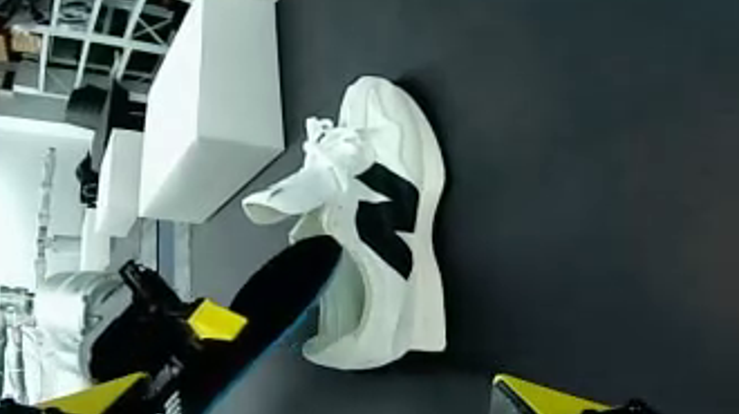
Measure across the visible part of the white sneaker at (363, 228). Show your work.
Physical size ≈ 24.1 cm
Edges: (317, 119), (414, 350)
Size in pixels = sqrt((414 - 317)^2 + (350 - 119)^2) = 251 px
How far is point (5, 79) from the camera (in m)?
4.241
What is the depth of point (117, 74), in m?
4.377
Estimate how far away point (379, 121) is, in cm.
43.5
